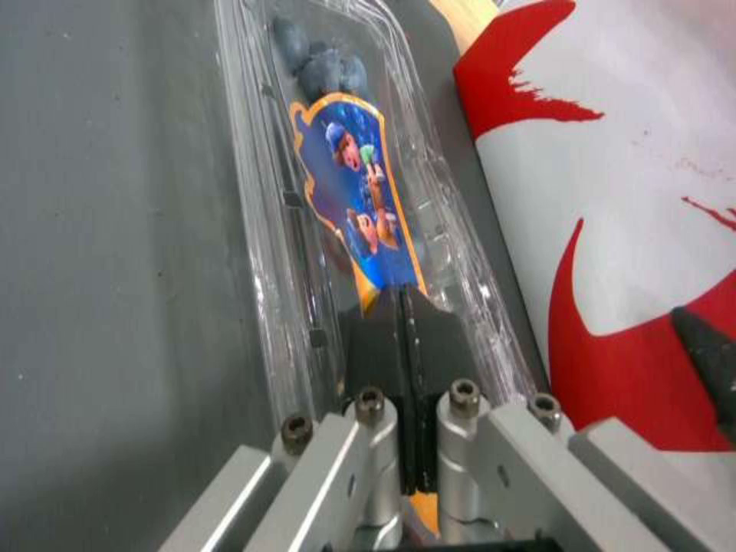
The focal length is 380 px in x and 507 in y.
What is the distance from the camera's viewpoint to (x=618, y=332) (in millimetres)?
203

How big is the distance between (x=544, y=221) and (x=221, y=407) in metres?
0.22

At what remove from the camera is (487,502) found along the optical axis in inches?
3.43

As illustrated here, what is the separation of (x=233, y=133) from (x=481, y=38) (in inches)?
10.08

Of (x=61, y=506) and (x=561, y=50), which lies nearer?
(x=61, y=506)

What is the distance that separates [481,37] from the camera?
31.7cm

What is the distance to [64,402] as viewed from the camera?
0.257 feet

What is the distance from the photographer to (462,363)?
0.11 m

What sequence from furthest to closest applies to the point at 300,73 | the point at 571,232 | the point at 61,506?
the point at 571,232, the point at 300,73, the point at 61,506

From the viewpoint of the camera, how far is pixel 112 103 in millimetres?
109

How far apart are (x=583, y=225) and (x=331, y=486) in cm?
21.2

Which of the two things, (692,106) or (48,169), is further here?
(692,106)

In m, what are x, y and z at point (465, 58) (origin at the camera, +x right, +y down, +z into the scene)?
(0.092, -0.146, 0.328)

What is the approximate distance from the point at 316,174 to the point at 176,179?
0.06m

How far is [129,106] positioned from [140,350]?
0.06 m

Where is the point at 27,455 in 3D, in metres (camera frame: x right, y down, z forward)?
(-0.067, 0.026, 0.074)

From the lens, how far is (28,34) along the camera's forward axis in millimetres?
102

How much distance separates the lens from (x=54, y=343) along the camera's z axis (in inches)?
3.17

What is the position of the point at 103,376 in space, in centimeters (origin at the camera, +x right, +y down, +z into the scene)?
(-5.8, 1.7, 8.4)

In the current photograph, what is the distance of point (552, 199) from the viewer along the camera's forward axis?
0.797 ft

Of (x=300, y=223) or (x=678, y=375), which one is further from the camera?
(x=678, y=375)

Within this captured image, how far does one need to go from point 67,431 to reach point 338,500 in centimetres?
5.7

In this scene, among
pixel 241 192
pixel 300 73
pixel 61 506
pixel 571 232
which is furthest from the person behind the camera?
pixel 571 232
